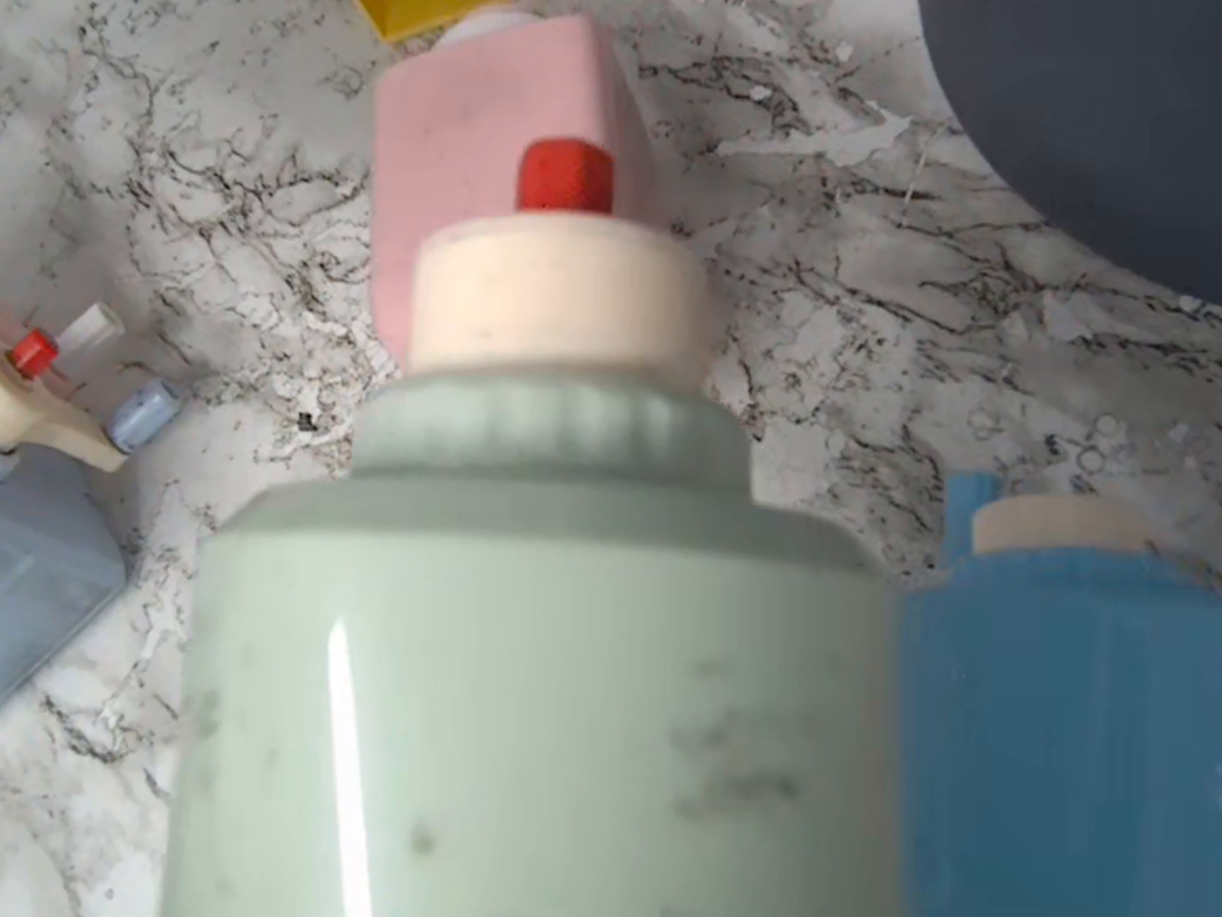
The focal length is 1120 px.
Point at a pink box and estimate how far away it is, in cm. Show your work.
Pixel: (515, 78)
Edges: (372, 225), (629, 86)
Size in pixels = √((629 - 372)² + (225 - 86)²) = 292 px
Actual size ≈ 5.9 cm
Distance from the camera = focal length × actual size / size in pixels = 1120 × 5.9 / 292 = 22.6 cm
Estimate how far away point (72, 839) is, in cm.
29.2
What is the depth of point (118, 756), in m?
0.296
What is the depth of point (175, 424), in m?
0.328
